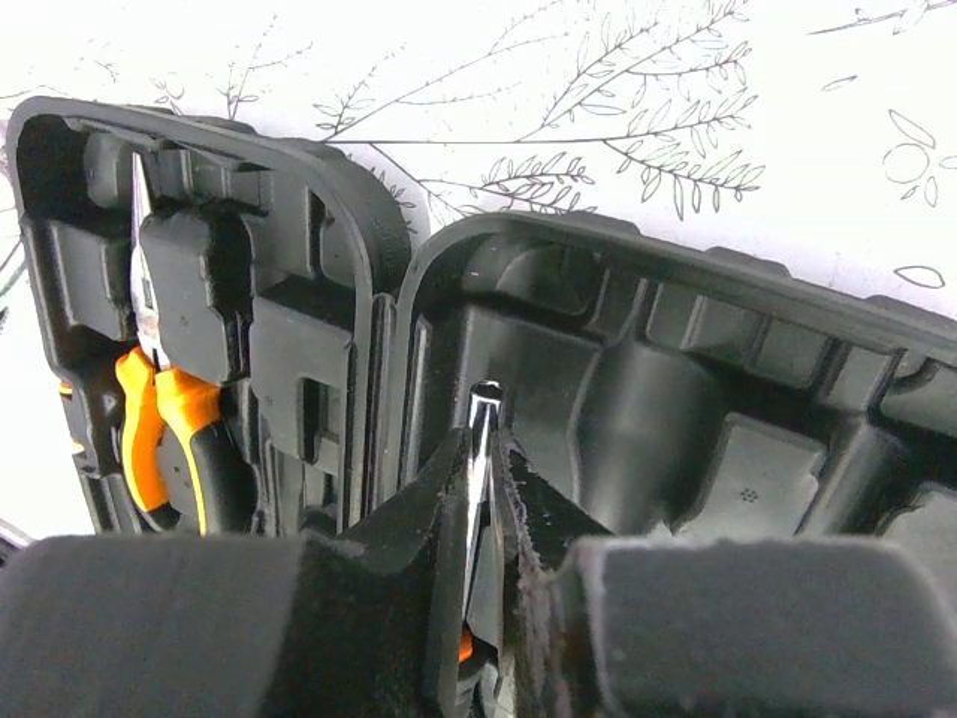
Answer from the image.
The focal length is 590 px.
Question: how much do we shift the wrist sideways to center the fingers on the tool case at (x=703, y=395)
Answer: right 5.1 cm

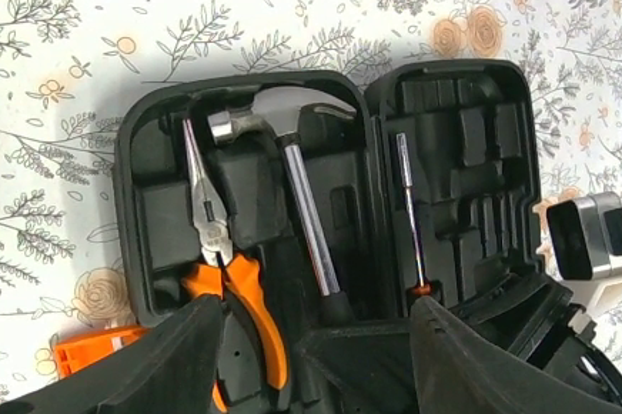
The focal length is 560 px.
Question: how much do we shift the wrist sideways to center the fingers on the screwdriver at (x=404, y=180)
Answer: right 5.2 cm

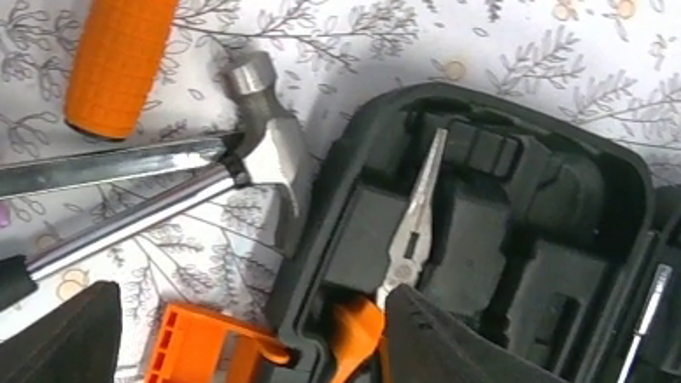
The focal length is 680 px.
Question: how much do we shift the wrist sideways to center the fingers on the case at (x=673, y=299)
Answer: right 19.1 cm

